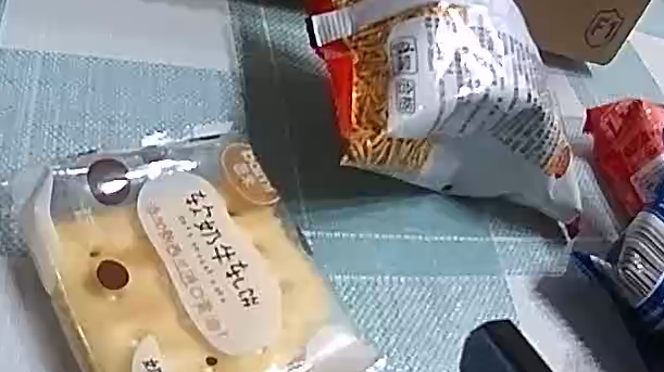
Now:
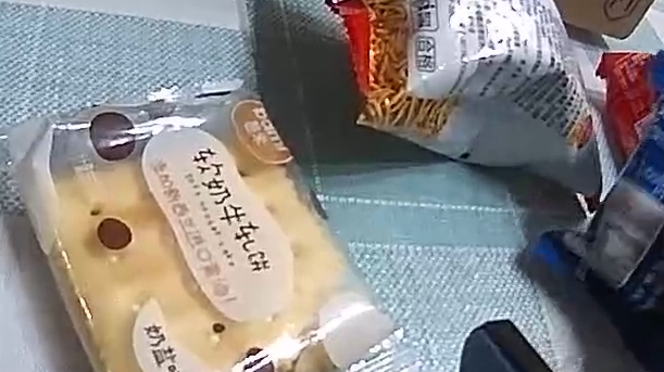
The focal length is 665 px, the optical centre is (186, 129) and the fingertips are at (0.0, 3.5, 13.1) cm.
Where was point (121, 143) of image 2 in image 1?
[117, 189]
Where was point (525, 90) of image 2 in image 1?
[503, 125]
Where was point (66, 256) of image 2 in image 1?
[68, 296]
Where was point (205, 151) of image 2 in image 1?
[197, 194]
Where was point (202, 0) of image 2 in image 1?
[193, 42]
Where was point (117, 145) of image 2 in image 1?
[114, 191]
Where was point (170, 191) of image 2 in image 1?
[164, 233]
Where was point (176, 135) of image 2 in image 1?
[169, 179]
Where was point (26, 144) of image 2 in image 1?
[28, 190]
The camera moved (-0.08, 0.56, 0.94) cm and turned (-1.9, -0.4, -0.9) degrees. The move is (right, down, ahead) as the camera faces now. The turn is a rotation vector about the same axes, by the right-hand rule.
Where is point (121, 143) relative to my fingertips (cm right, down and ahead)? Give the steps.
In image 1: (117, 189)
Lens distortion: small
With the camera's turn undone = (117, 189) rotated by (1.9, 0.4, 0.9) degrees = (121, 166)
Shift in y = 166 − 143 = 23 px
Pixels from centre = 166 − 129 = 37 px
Depth = (focal length × move down − pixels from centre × move ahead) / shift = (665 × 0.56 − 37 × 0.94) / 23 = (372.4 − 34.78) / 23 = 337.62 / 23 = 14.7 cm
Right of the camera = (x − centre x) × depth / focal length = (121 − 186) × 14.7 / 665 = -1.4 cm
Down from the camera = (y − centre y) × depth / focal length = (143 − 129) × 14.7 / 665 = 0.3 cm
Offset = (right, down, depth) − fingertips = (-1.4, 0.3, 14.7) − (0.0, 3.5, 13.1) = (-1.4, -3.2, 1.6) cm
Between the fingers? no
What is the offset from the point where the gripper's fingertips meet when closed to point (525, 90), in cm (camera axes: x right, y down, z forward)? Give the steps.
In image 1: (503, 125)
Lens distortion: too large to triangulate
Depth ≈ 16.6 cm
Right of the camera ≈ 9.3 cm
Down from the camera ≈ -1.1 cm
Offset = (right, down, depth) − fingertips = (9.3, -1.1, 16.6) − (0.0, 3.5, 13.1) = (9.3, -4.6, 3.5) cm
Between the fingers? no
